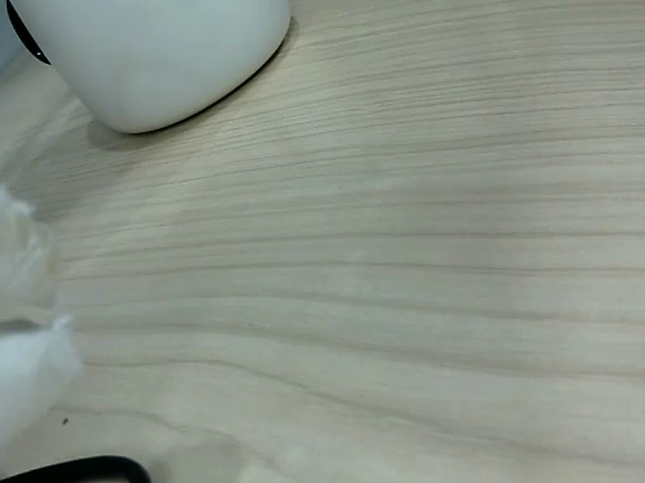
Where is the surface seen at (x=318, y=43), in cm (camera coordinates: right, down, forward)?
(-0.1, -2.7, 8.8)

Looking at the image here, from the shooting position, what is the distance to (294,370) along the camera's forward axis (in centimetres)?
4.8

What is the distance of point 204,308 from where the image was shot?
5.7 centimetres

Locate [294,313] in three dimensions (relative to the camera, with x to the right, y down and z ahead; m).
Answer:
(-0.002, 0.006, 0.053)

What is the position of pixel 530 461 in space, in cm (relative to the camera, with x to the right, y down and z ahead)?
(1.2, 1.3, 3.6)

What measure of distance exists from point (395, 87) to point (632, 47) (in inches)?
1.05

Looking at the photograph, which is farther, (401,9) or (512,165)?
(401,9)

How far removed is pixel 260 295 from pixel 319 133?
2.2 cm

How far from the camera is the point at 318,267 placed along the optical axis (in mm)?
55

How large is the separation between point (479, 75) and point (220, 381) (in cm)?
4.0

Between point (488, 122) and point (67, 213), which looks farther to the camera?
point (67, 213)

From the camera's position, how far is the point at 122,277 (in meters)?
0.066

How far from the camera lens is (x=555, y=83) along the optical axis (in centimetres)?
6.1

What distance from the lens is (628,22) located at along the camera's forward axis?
6.4 cm

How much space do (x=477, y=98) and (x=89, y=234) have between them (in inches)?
1.85

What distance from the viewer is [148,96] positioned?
81mm

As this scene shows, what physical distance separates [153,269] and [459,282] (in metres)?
0.032

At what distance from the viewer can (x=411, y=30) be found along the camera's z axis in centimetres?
8.0

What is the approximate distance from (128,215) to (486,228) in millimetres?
43

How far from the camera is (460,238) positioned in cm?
5.1
